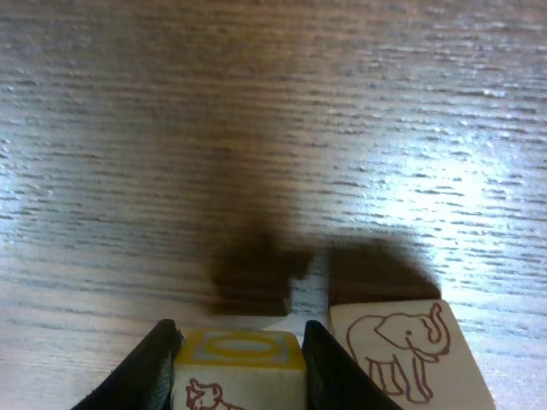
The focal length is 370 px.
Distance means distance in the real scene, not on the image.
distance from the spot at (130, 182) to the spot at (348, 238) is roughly 2.1 inches
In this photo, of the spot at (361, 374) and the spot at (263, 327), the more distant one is the spot at (263, 327).
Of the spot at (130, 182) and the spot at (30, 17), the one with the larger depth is the spot at (130, 182).
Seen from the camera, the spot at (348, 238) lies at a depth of 3.6 inches.
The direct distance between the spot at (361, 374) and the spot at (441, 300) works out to 1.8 inches.
